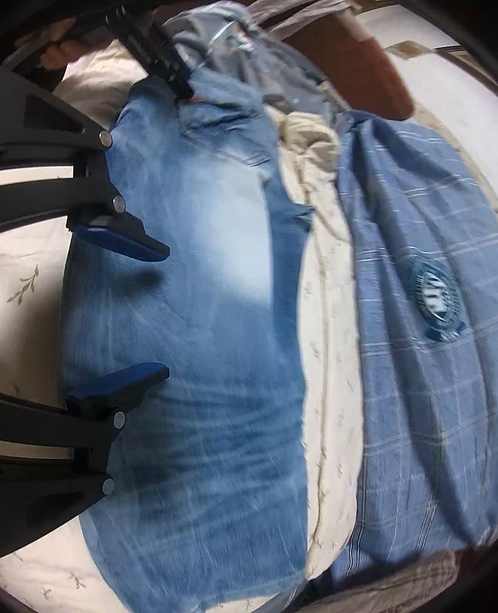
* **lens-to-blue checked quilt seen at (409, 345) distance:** 28.1 cm
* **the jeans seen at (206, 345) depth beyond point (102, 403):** 8.1 cm
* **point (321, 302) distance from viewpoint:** 28.6 cm
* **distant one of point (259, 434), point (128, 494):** Point (259, 434)
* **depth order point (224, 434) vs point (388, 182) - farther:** Point (388, 182)
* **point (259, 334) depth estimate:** 17.9 cm
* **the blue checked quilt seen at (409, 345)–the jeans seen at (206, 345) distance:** 32.3 cm
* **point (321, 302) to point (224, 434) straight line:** 21.3 cm
